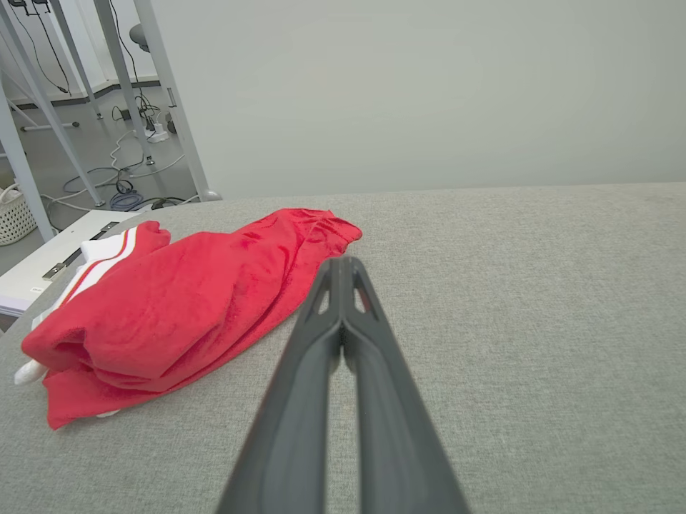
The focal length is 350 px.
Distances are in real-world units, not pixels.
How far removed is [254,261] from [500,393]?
200mm

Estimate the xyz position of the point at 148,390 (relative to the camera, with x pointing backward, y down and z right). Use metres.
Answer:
(-0.224, 0.088, -0.128)

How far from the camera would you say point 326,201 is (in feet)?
1.460

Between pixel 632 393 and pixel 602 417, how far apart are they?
3.0 centimetres

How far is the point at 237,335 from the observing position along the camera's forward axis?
252mm

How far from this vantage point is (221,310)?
237 millimetres

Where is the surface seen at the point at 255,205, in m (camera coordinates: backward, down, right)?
(-0.456, -0.068, -0.116)

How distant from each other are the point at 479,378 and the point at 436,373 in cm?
2.7

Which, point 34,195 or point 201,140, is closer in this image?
point 201,140

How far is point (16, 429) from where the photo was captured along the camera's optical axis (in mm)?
229

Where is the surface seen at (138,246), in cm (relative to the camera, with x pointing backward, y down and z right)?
(-28.8, -0.9, -17.5)

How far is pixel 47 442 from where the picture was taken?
0.723 feet

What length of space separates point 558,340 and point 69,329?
1.015ft

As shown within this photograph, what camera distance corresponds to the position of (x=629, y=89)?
1.870 feet

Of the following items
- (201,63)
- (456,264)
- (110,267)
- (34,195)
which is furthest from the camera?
(34,195)

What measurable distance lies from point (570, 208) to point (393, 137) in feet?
1.102

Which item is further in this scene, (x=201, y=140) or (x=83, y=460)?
(x=201, y=140)

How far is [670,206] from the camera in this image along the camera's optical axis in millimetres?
399

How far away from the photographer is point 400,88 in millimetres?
584

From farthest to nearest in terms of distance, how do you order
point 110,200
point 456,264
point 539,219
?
1. point 110,200
2. point 539,219
3. point 456,264

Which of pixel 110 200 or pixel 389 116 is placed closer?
pixel 389 116

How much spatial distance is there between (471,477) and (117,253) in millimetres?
306

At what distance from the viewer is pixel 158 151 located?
1.655 metres
